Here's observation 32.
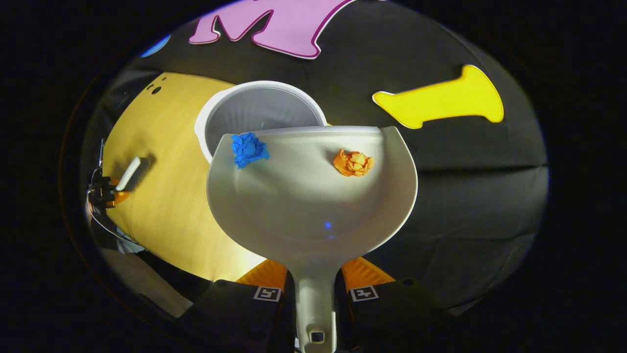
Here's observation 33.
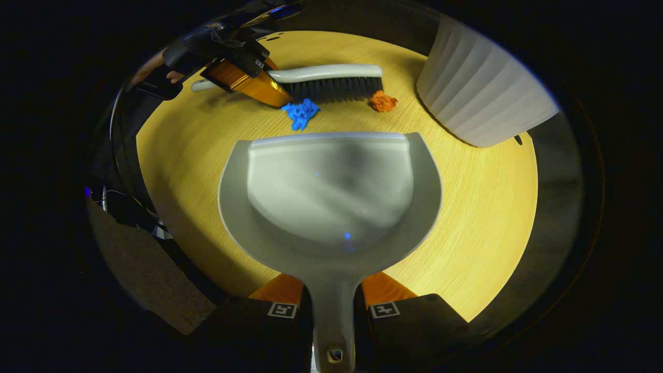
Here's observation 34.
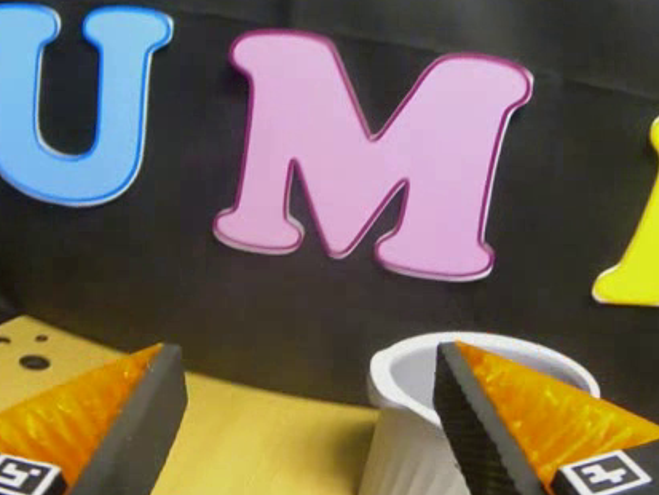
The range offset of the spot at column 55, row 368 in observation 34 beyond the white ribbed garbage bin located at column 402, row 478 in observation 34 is 0.289 m.
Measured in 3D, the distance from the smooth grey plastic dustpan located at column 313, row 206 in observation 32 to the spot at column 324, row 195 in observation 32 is 0.017 m.
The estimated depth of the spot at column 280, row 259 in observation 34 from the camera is 0.677 m.
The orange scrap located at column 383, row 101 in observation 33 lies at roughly 0.191 m from the camera.
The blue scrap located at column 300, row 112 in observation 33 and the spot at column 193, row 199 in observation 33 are 0.219 m apart.
